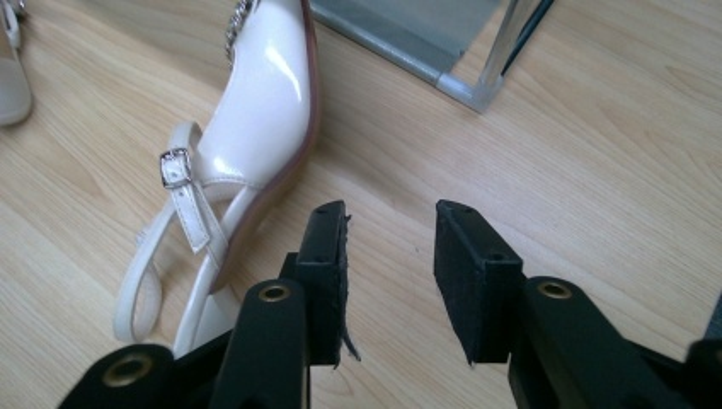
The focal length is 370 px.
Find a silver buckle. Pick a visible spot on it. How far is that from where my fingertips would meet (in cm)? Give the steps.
Where the fingertips would meet: pixel (389, 226), depth ≈ 11.2 cm
Silver buckle: pixel (174, 157), depth ≈ 15.6 cm
Forward = object depth - fingertip depth = 15.6 - 11.2 = 4.4 cm
Right of the fingertips ≈ -8.8 cm
Down from the fingertips ≈ -2.6 cm
Distance = sqrt(forward^2 + right^2 + down^2) = sqrt(4.4^2 + (-8.8)^2 + (-2.6)^2) = 10.2 cm
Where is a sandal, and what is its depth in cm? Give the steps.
Position in the image: (251, 149)
Edges: (168, 150), (276, 197)
Size in the image = sqrt((276 - 168)^2 + (197 - 150)^2) = 118 px
Real size ≈ 5.1 cm
Distance from the camera = focal length * real size / size in the image = 370 * 5.1 / 118 = 16.0 cm
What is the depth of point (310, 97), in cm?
18.1
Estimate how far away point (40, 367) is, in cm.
20.4
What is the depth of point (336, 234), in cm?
8.8
